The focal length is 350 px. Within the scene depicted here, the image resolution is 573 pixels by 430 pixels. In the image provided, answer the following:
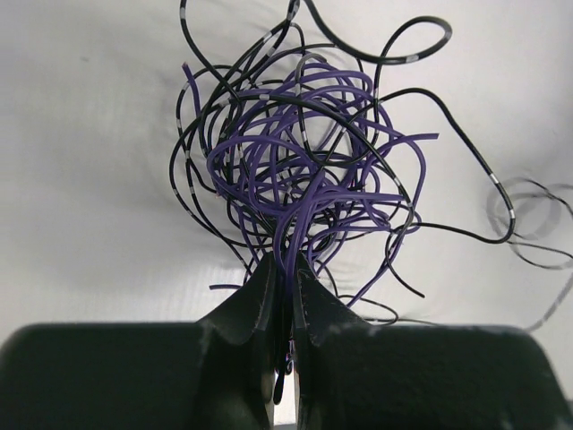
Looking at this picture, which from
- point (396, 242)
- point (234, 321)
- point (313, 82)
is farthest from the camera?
point (396, 242)

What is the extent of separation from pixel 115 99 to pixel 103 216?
4.8cm

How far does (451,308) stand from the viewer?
24.6 centimetres

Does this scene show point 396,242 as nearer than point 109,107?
No

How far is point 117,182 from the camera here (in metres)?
0.150

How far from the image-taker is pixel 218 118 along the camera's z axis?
15.6 centimetres

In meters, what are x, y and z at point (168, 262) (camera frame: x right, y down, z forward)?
(-0.050, 0.018, 0.163)

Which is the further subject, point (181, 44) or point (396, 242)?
point (396, 242)

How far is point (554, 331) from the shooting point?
12.04 inches

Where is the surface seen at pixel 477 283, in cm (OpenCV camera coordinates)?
(14.7, 4.3, 25.0)

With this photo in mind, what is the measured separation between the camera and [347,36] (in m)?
0.169

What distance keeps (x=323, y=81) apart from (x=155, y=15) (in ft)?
0.248

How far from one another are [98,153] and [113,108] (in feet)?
0.063

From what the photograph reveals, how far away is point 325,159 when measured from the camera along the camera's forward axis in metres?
0.155

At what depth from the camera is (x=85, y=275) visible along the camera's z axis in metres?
0.152

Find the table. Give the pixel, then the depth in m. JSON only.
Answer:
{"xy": [81, 134], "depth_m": 0.141}

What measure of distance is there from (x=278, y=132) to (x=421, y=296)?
15.5 cm

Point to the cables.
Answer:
(300, 171)

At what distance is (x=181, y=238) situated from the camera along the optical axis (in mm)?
163
